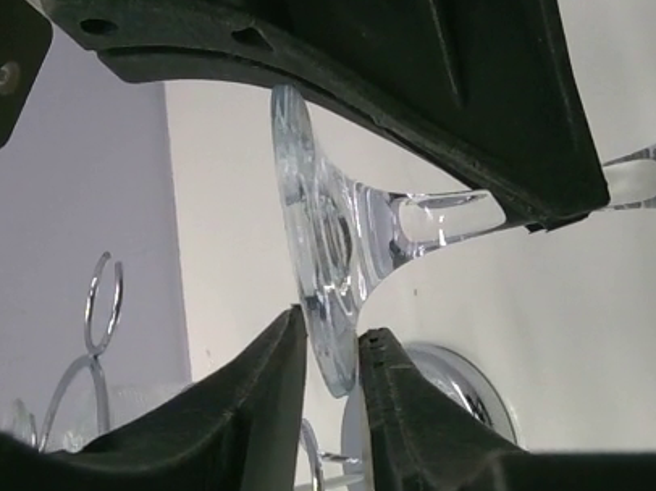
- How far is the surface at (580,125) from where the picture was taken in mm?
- about 133mm
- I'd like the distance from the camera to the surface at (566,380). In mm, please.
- about 347mm
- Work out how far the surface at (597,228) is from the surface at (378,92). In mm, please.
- about 249mm
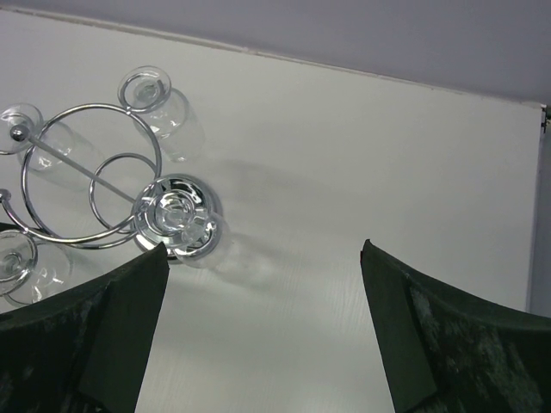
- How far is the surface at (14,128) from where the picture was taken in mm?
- about 346mm
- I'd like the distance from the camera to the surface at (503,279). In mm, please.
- about 491mm
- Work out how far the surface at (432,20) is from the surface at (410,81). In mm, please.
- about 126mm
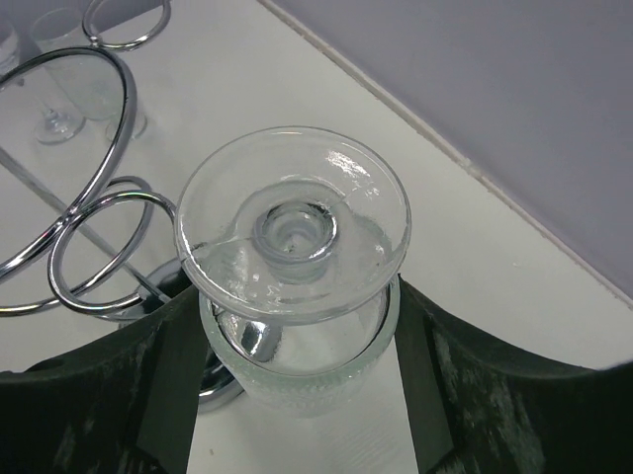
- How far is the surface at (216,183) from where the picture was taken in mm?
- about 107mm
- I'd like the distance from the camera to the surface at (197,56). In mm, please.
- about 576mm
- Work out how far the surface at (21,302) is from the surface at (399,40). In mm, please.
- about 487mm
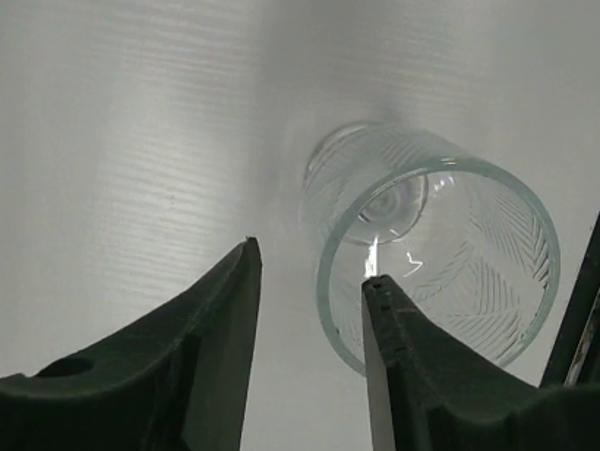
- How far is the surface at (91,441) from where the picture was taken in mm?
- about 46mm
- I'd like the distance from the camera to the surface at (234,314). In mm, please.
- about 119mm
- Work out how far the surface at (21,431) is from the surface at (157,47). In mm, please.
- about 214mm
